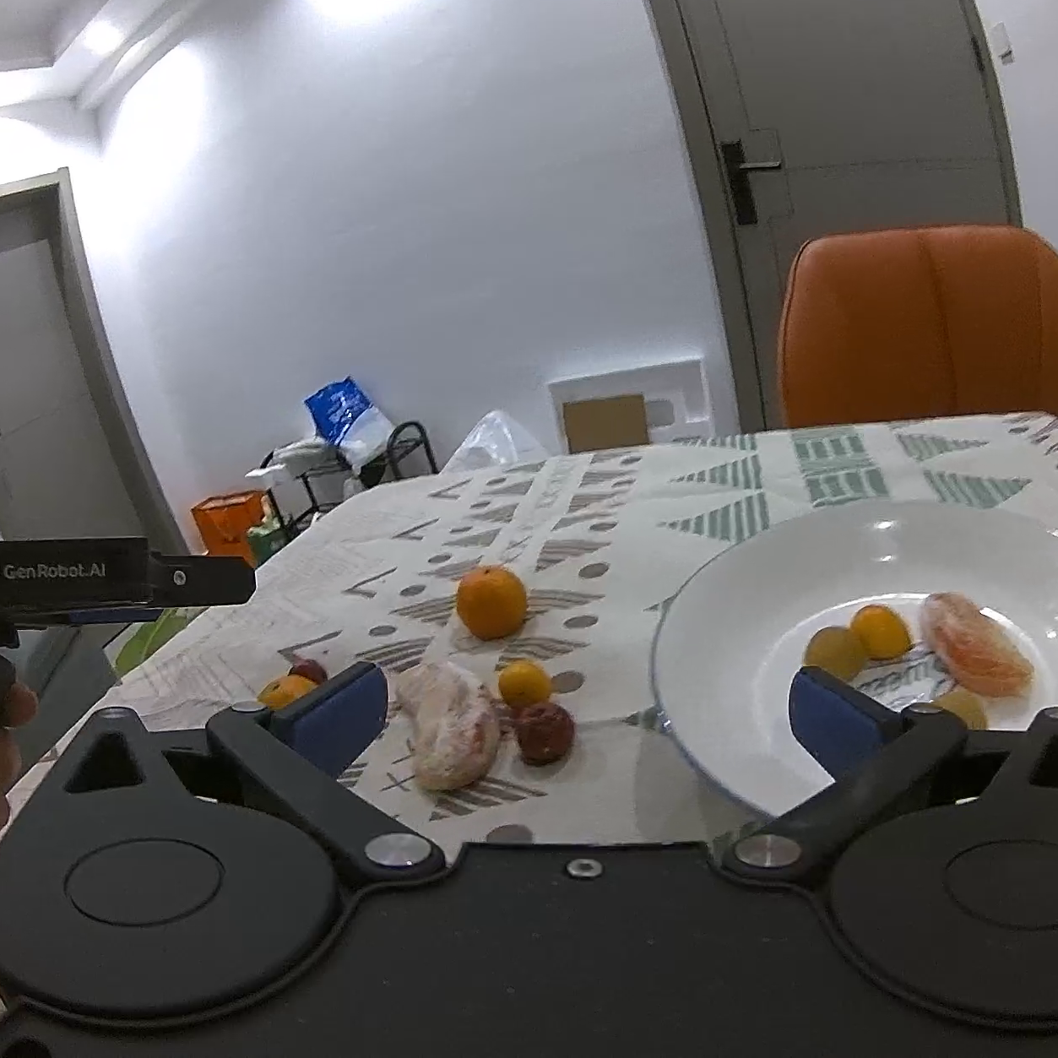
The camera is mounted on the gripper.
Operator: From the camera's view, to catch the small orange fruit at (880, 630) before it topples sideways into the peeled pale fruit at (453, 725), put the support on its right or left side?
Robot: left
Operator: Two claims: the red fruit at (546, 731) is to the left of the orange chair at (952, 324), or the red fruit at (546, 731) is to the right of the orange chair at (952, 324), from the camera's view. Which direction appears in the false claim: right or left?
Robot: right
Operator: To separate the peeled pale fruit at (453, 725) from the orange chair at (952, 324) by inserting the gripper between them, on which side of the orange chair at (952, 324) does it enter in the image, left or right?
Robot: left
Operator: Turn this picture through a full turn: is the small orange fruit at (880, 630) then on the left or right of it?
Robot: right
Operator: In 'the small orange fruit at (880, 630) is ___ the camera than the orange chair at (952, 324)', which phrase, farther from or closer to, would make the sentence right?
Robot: closer to
